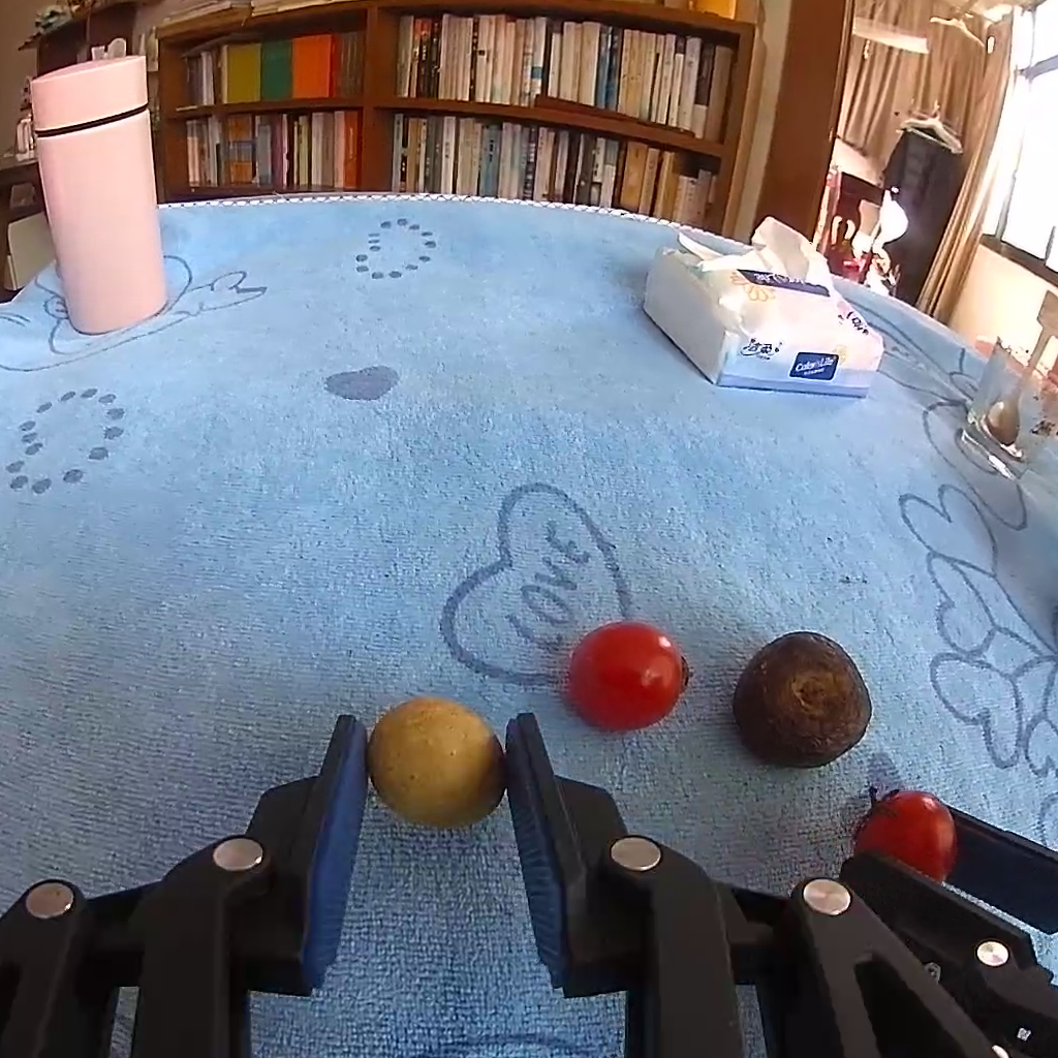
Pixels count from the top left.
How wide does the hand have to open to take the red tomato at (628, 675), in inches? approximately 1.2 inches
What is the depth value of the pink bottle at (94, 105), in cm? approximately 21.6 centimeters
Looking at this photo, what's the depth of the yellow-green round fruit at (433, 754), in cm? approximately 11.4 centimeters
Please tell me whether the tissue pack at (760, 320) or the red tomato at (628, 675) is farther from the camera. the tissue pack
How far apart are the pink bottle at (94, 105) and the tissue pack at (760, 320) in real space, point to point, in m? approximately 0.352 meters
